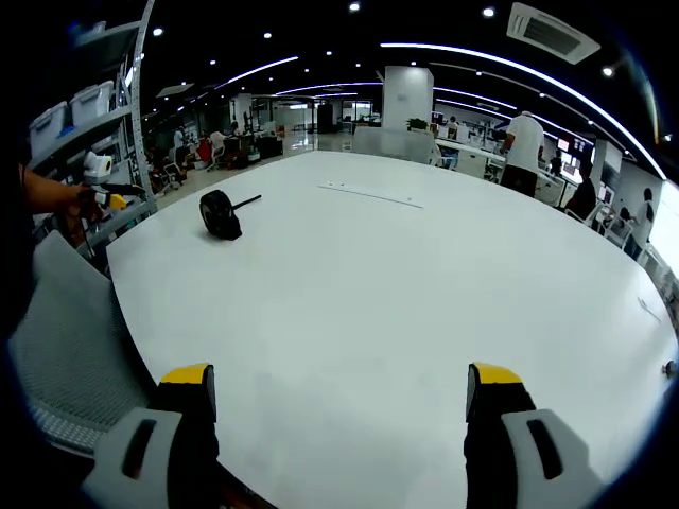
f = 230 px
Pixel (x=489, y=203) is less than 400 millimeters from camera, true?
Nope
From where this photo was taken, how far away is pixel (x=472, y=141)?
4576 millimeters
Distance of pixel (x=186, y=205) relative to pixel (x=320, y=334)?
631 millimeters
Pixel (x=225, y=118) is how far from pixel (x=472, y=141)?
6940 millimeters
